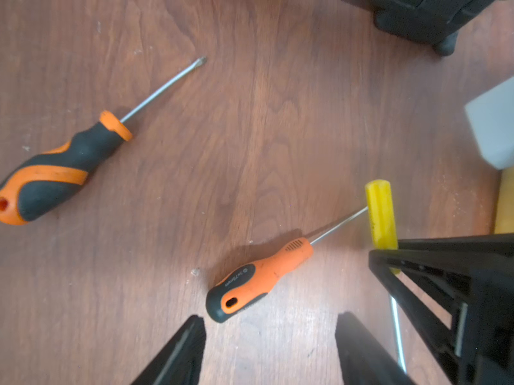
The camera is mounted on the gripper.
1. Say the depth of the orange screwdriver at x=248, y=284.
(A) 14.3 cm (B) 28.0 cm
A
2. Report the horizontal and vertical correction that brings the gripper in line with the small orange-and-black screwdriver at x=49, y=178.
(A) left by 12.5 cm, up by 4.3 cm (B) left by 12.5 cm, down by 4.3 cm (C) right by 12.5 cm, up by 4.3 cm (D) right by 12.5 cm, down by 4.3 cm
A
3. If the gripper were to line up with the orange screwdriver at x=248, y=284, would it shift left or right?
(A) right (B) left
B
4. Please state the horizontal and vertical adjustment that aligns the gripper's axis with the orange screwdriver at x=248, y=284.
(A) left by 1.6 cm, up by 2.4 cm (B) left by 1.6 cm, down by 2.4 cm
B
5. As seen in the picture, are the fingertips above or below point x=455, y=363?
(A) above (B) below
A
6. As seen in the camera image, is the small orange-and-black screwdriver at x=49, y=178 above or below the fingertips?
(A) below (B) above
B
